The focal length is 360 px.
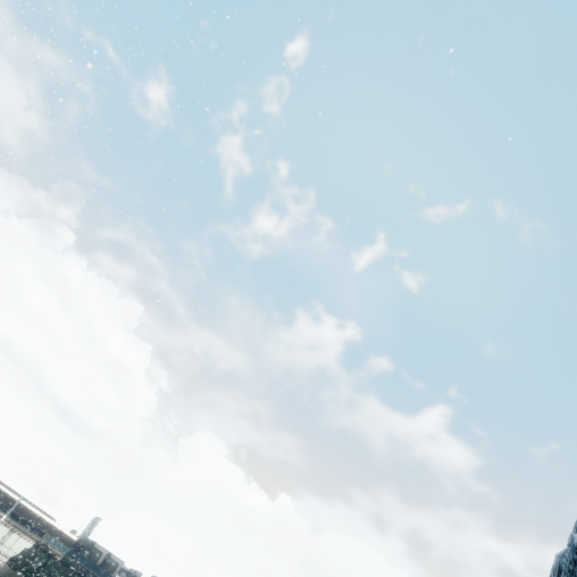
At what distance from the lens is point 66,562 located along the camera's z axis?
93.3 feet

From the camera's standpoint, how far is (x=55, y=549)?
2865 centimetres

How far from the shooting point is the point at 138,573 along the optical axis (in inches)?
1234

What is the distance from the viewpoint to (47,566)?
2749cm

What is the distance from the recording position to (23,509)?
3004 centimetres

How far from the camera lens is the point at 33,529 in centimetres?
3289

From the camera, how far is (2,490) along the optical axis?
30306mm
